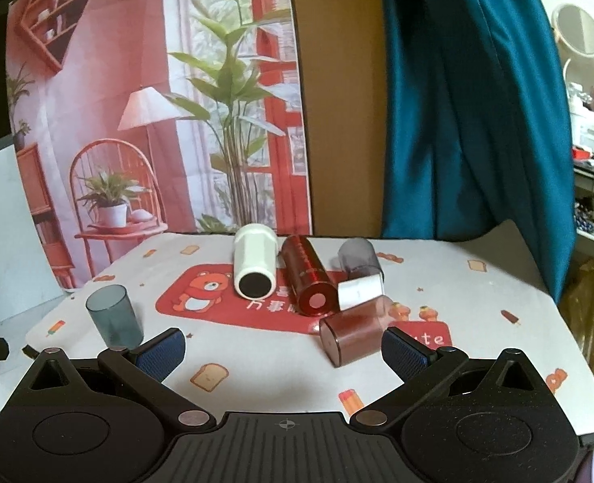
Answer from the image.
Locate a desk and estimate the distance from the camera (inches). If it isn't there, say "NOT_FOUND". <480, 299>, 17.1 inches
